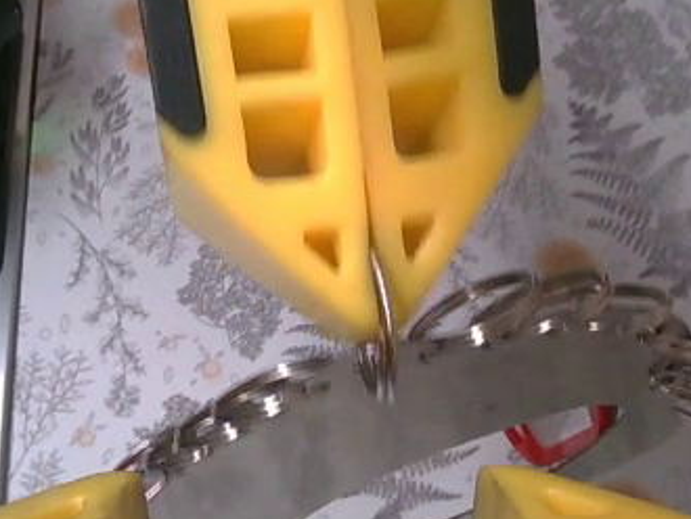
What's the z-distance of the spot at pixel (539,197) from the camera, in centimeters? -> 53.0 centimeters
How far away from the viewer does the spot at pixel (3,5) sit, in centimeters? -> 38.5 centimeters
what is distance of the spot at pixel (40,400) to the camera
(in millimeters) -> 416 millimeters
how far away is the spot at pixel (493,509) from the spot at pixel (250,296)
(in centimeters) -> 38.1 centimeters
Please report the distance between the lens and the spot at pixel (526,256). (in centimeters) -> 50.7 centimeters
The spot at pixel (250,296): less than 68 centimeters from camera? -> Yes
